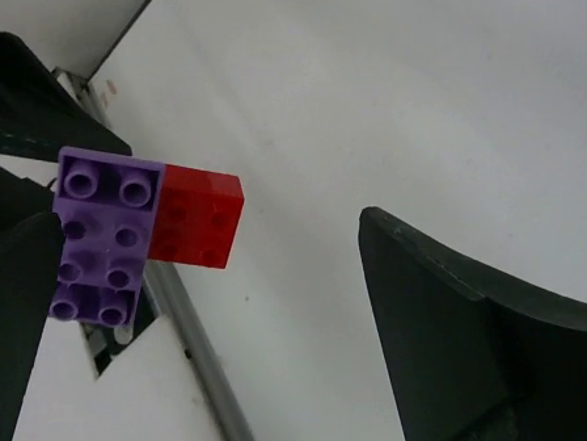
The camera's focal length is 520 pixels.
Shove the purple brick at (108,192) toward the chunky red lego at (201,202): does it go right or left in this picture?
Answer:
right
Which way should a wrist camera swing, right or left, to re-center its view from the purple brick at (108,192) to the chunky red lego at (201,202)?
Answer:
right
